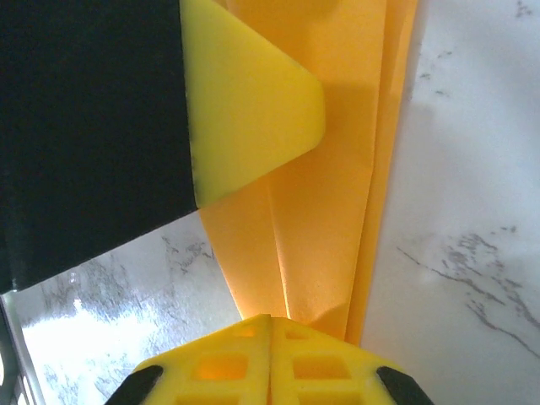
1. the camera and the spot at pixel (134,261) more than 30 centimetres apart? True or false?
False.
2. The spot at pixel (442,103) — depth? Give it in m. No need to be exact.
Approximately 0.07 metres.
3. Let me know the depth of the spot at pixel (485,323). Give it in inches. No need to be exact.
Approximately 3 inches.
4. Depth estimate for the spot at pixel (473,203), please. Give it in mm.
Approximately 68 millimetres.
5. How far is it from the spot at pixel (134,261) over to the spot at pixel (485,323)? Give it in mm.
Approximately 141 millimetres.
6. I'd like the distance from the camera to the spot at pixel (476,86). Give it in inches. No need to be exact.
Approximately 3 inches.
